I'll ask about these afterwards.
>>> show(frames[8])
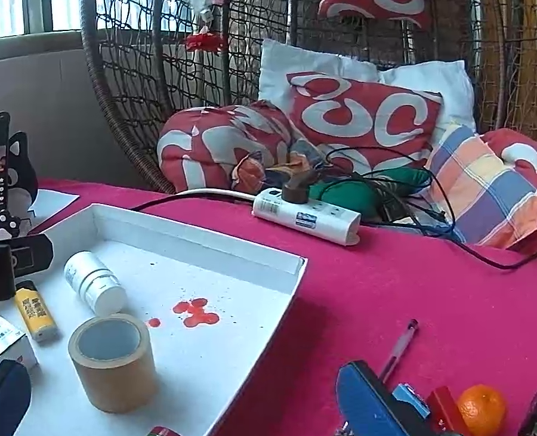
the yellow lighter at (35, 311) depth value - 25.0 cm.
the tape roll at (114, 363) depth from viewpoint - 18.0 cm.
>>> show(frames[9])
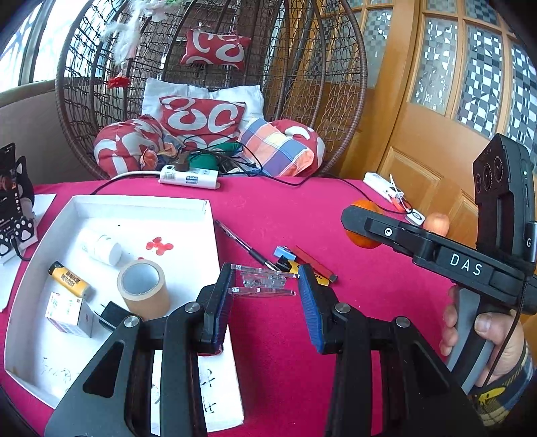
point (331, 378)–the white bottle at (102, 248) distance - 30.1 cm.
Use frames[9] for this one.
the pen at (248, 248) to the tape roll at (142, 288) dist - 16.4 cm.
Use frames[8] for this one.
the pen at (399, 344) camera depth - 27.2 cm.
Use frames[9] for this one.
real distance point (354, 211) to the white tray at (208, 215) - 21.5 cm.
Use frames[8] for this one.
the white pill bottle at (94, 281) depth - 26.9 cm.
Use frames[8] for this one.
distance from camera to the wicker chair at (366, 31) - 94.1 cm.
